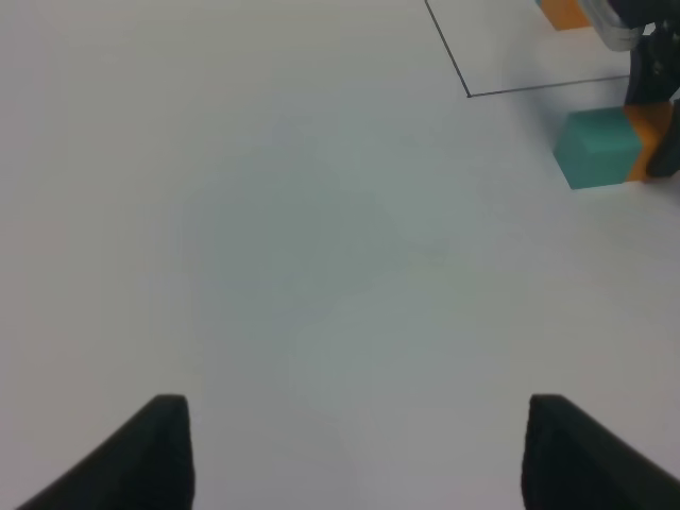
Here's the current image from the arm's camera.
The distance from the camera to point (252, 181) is 47.5 centimeters.
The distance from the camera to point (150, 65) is 55.5 centimeters.
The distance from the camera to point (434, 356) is 38.8 centimeters.
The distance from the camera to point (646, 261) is 43.8 centimeters.
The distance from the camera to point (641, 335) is 40.2 centimeters.
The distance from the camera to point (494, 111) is 52.8 centimeters.
